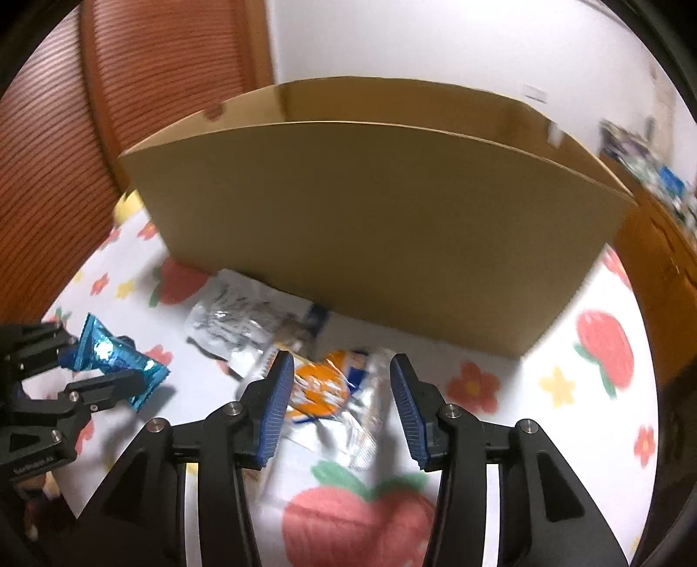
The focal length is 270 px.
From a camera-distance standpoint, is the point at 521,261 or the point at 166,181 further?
the point at 166,181

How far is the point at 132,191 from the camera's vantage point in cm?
45.8

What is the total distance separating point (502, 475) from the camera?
0.059 meters

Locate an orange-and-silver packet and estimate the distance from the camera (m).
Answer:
(322, 392), 0.131 m

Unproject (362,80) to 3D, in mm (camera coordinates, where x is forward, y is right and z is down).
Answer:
(234, 23, -234)

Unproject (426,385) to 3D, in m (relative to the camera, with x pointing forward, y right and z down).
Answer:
(0.091, 0.031, 0.035)

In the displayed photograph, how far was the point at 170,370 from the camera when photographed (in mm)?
149

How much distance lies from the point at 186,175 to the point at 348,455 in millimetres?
171

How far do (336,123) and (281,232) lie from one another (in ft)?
0.219

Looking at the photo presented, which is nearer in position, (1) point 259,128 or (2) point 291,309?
(1) point 259,128

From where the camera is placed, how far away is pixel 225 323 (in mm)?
153

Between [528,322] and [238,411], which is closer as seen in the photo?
[238,411]

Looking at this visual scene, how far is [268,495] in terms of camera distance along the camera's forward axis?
0.102 meters

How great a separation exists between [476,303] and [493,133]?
226 mm

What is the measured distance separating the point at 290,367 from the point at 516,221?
0.356 feet

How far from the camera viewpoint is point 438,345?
15.3 centimetres

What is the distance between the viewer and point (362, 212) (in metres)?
0.104

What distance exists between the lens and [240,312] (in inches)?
6.19
